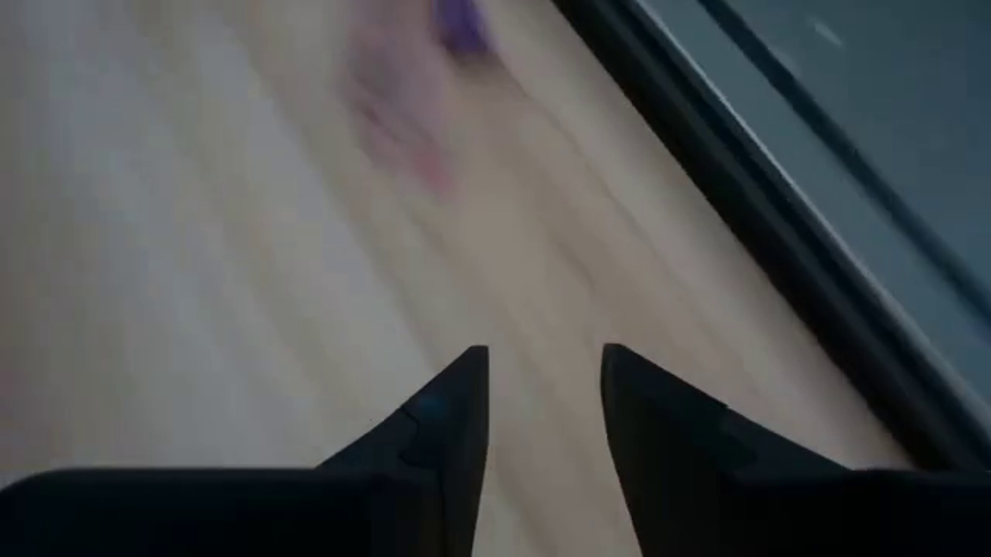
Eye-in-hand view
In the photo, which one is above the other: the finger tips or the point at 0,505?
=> The finger tips
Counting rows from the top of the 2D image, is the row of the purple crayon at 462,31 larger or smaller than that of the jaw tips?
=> Smaller
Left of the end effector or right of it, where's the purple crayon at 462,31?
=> Left
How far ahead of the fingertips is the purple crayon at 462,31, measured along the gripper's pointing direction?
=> 6 in
